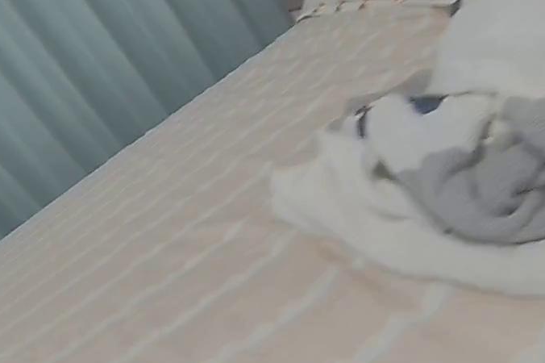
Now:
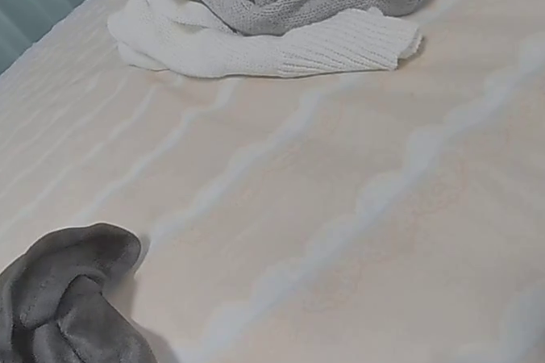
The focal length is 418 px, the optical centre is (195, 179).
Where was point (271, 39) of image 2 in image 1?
[500, 253]
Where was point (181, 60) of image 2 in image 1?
[377, 250]
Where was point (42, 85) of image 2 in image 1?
[155, 209]
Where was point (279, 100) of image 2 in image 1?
[508, 325]
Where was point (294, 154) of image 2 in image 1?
out of view
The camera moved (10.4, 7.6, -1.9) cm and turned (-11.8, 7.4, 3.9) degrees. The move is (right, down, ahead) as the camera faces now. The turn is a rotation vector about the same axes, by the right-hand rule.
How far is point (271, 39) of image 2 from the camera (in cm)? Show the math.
Match in image 1: (500, 253)
Lens distortion: too large to triangulate
Depth by eye ≈ 25.6 cm
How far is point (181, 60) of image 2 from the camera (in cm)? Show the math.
Match in image 1: (377, 250)
Lens distortion: too large to triangulate
Depth by eye ≈ 32.1 cm
